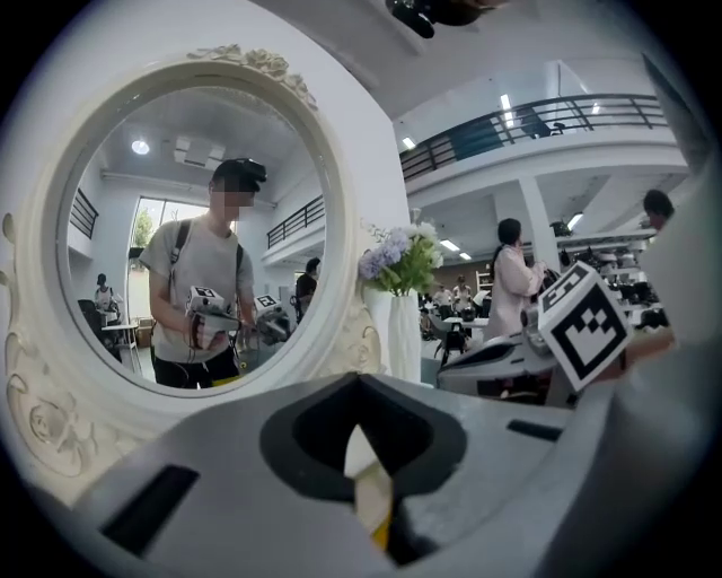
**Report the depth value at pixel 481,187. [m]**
1.792 m from the camera.

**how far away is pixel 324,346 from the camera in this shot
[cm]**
26.8 cm.

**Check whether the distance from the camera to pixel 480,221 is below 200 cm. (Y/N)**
N

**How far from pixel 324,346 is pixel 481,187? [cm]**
That's roughly 270.5 cm.

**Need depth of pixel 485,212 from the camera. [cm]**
Roughly 263.2 cm.

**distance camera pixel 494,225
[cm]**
It's roughly 312.2 cm from the lens.

